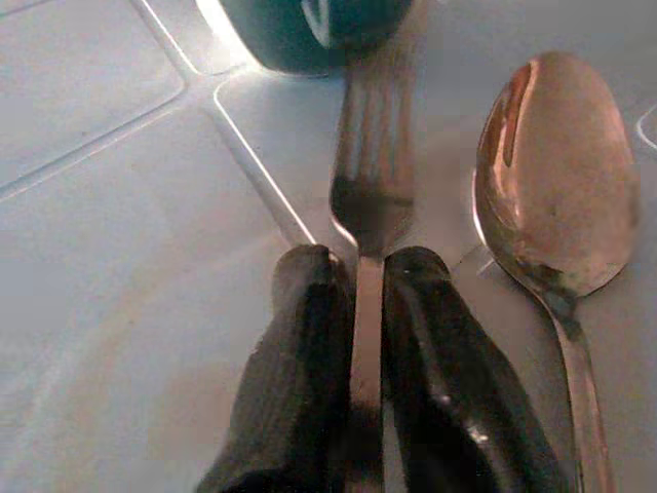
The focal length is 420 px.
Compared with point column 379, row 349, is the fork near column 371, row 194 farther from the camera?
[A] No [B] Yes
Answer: B
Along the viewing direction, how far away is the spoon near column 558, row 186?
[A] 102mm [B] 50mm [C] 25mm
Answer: A
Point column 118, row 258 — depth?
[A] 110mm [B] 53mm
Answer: A
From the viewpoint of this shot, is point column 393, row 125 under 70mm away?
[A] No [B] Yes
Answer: A
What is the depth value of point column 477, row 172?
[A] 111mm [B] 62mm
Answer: A
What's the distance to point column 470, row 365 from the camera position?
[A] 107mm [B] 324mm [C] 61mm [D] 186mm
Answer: C
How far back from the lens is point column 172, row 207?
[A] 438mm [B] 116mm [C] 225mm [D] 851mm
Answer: B
